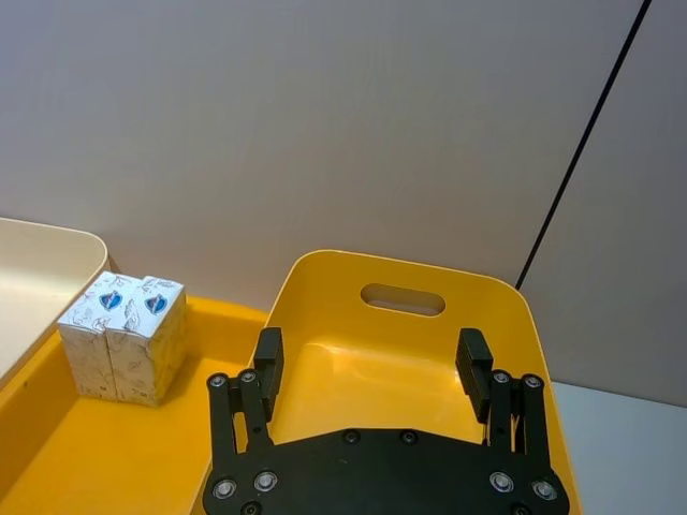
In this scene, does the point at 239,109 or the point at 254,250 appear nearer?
the point at 239,109

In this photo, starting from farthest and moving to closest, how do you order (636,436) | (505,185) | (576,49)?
(636,436) → (505,185) → (576,49)

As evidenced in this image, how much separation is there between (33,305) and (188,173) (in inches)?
9.73

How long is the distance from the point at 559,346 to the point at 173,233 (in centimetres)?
39.0

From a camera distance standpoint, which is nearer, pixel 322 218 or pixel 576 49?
pixel 576 49

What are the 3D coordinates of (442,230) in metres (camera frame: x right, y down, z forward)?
(0.081, -0.023, 0.353)

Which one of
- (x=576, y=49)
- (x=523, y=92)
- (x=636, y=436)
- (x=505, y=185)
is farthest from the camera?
(x=636, y=436)

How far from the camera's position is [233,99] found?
31.6 centimetres

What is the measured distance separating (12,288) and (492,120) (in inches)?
20.25

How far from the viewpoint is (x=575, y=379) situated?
0.428m

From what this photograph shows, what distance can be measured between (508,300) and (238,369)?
0.257 m

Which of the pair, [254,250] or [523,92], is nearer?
[523,92]

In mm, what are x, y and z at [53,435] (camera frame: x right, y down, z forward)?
(-239, 145, 341)

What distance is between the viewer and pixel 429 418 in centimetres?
39.0

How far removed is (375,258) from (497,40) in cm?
19.2

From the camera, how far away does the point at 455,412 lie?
0.397 metres

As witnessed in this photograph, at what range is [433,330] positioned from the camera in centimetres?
41.4

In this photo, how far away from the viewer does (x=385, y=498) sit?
103 mm

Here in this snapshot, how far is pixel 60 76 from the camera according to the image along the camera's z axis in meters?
0.330

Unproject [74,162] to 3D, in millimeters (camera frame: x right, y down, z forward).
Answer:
(-245, -86, 379)

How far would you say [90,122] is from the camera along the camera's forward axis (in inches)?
13.80

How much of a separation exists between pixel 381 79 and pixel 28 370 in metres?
0.333

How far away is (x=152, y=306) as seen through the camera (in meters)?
0.327
